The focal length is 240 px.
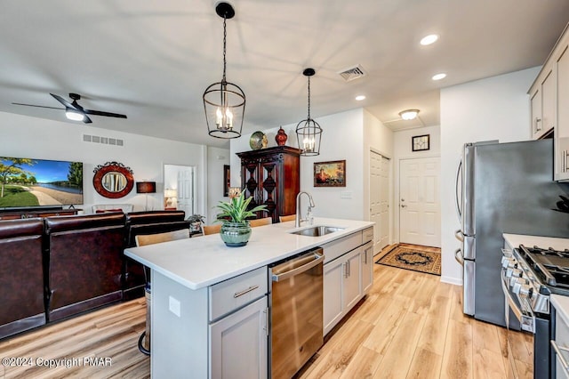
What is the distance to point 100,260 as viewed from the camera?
2.55 m

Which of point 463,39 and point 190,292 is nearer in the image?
point 190,292

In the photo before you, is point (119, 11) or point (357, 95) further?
point (357, 95)

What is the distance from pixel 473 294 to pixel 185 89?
13.8ft

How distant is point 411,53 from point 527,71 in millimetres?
1577

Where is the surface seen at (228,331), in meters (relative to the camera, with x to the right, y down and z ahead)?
(-0.29, 0.72, 1.22)

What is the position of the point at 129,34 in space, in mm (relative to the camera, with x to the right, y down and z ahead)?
(-1406, -1406, 2166)

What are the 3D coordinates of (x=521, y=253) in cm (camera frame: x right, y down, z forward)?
(153, 41, 154)

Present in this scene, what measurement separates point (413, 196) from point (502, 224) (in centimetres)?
340

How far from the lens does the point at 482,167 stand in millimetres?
2244

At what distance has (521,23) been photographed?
6.68 feet

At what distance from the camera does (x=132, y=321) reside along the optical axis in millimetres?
2375

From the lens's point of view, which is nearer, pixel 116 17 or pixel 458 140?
pixel 116 17

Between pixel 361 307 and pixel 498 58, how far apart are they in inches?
121

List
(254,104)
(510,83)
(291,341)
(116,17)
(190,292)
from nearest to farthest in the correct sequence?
1. (190,292)
2. (291,341)
3. (116,17)
4. (510,83)
5. (254,104)

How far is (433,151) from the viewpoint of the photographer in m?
5.15

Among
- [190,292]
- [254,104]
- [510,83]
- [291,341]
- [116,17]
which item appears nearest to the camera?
[190,292]

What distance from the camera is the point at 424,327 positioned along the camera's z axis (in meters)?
2.27

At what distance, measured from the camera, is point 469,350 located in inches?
76.8

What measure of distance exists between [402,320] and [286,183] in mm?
2841

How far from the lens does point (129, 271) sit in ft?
9.11

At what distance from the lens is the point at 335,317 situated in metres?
2.16

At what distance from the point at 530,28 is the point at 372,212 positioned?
3.12 m
